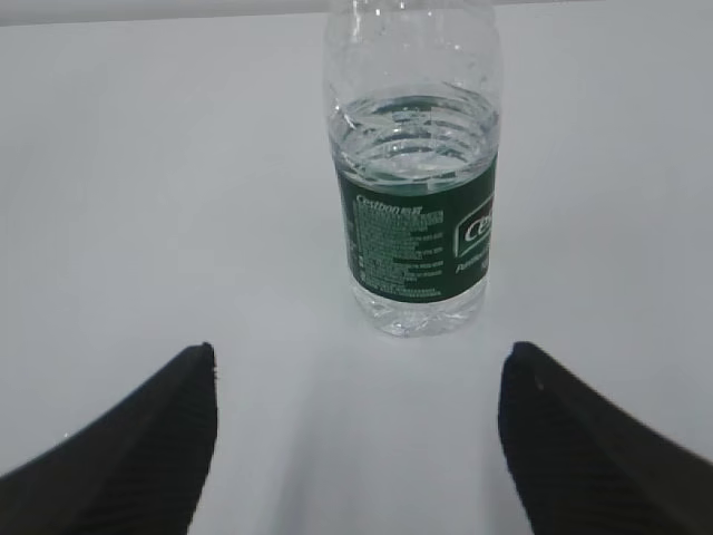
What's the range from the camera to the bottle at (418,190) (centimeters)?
roughly 17.7 centimeters
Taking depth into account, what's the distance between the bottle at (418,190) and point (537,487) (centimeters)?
roughly 10.2 centimeters
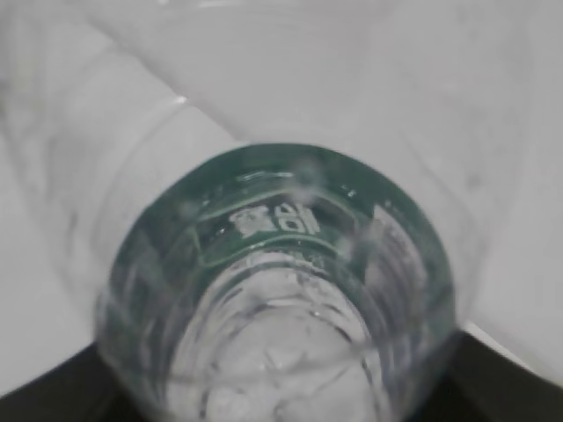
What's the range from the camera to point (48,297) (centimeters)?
roughly 33.2 centimeters
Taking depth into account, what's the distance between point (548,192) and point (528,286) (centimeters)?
roughly 9.7 centimeters
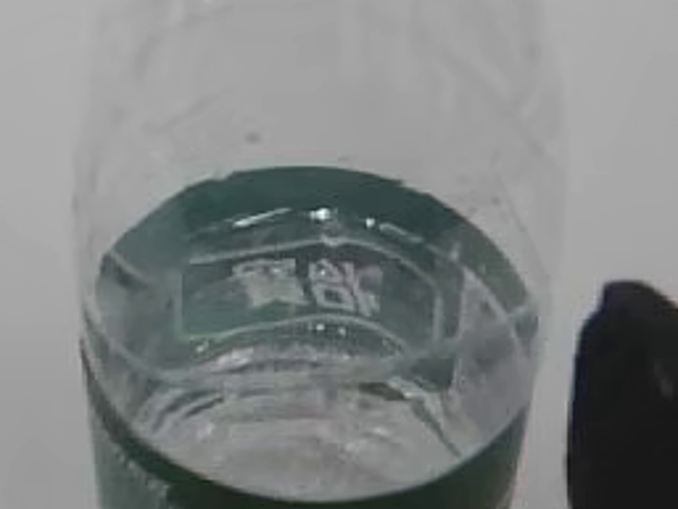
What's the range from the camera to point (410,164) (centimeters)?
roughly 32.4 centimeters
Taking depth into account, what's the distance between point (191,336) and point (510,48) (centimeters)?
roughly 23.6 centimeters
